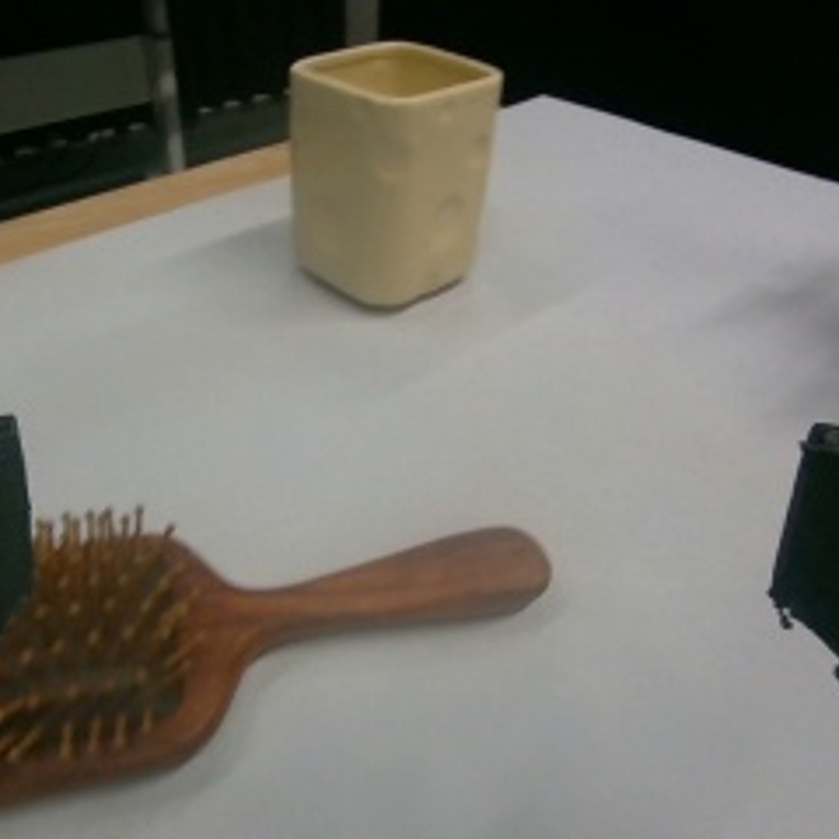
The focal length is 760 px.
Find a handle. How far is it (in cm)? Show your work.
Position in the image: (473, 575)
Edge pixels: (243, 608), (547, 563)
Apparent span = sqrt((547 - 243)^2 + (608 - 563)^2) = 307 px
Actual span: about 10.1 cm
Distance = focal length * actual span / apparent span = 760 * 10.1 / 307 = 25.0 cm
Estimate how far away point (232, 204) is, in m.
0.508
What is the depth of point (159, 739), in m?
0.206
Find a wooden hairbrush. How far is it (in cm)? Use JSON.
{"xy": [134, 637], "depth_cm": 22.0}
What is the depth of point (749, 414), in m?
0.344
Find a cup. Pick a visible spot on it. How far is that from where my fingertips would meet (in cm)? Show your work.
Where the fingertips would meet: at (396, 470), depth: about 11.4 cm
Cup: at (389, 99), depth: about 33.3 cm
Forward = object depth - fingertip depth = 33.3 - 11.4 = 21.9 cm
Right of the fingertips: about 1.6 cm
Down from the fingertips: about -14.9 cm
Total distance = sqrt(forward^2 + right^2 + down^2) = sqrt(21.9^2 + 1.6^2 + (-14.9)^2) = 26.5 cm
